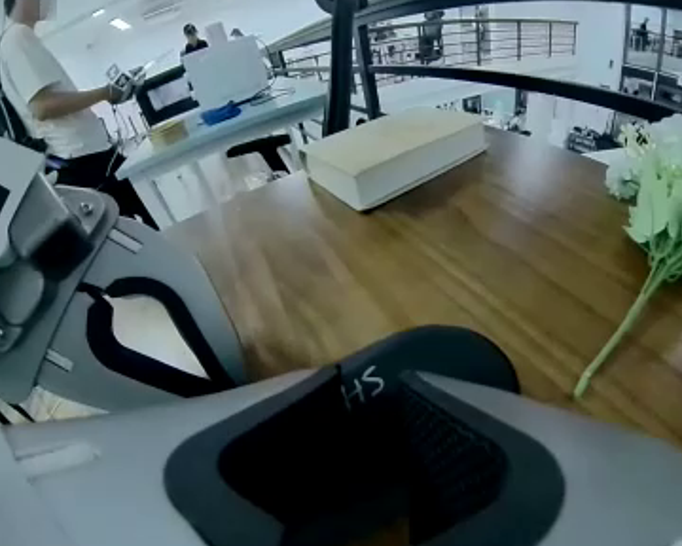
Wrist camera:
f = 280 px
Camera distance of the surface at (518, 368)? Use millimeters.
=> 148 millimeters
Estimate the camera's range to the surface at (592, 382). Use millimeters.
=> 126 millimeters
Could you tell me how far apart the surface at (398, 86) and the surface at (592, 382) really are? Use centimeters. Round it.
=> 386 centimeters
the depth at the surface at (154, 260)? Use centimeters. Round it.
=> 13 centimeters
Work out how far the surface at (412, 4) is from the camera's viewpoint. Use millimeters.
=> 519 millimeters
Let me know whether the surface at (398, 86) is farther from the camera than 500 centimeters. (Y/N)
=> N
